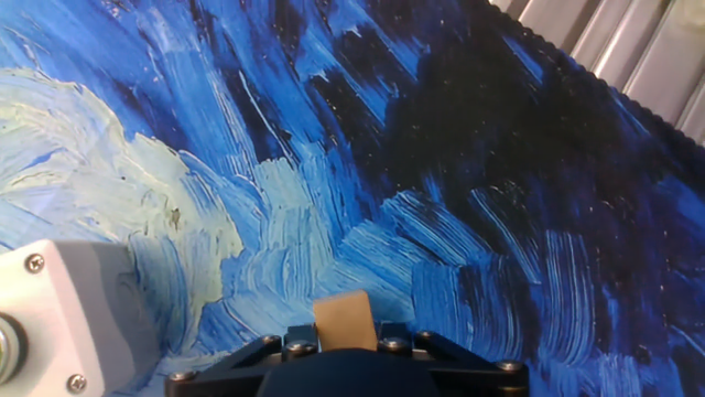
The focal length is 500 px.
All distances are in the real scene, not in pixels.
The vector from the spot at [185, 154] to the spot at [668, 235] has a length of 11 inches.
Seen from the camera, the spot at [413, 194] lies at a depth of 11 inches.
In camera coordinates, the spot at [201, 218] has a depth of 11 inches.
